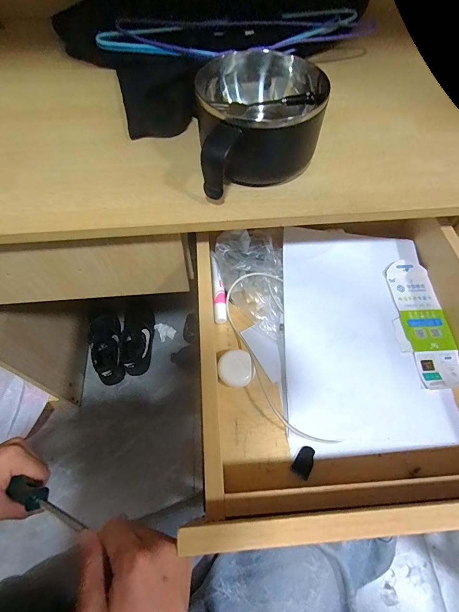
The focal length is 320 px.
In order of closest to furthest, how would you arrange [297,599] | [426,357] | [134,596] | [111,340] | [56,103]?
1. [134,596]
2. [297,599]
3. [426,357]
4. [56,103]
5. [111,340]

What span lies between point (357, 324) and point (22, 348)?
0.68 meters

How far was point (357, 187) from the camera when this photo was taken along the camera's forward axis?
38.6 centimetres

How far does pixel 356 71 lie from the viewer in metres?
0.53

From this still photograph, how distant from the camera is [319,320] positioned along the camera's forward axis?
0.44m

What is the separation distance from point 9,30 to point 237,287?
2.276 feet

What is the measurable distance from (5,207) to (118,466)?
30.69 inches

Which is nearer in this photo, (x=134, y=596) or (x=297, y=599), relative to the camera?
(x=134, y=596)

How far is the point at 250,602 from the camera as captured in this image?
33.1 centimetres

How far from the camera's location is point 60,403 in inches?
38.15

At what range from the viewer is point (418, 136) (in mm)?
442

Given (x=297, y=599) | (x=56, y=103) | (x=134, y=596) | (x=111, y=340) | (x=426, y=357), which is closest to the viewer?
(x=134, y=596)

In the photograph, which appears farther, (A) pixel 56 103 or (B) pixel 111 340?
(B) pixel 111 340

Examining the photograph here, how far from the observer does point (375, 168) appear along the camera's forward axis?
15.74 inches

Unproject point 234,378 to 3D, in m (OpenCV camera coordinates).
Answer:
(0.006, 0.091, 0.400)

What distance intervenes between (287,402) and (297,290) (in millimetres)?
155

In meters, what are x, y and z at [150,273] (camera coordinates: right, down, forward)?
(-0.116, -0.047, 0.466)

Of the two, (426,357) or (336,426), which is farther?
(426,357)

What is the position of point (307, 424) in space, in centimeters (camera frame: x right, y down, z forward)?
(9.3, 14.2, 38.1)

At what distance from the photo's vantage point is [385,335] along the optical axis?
1.392 ft

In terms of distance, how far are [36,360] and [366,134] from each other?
2.634 ft

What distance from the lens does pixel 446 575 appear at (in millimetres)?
776

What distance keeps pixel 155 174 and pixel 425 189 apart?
0.33 meters
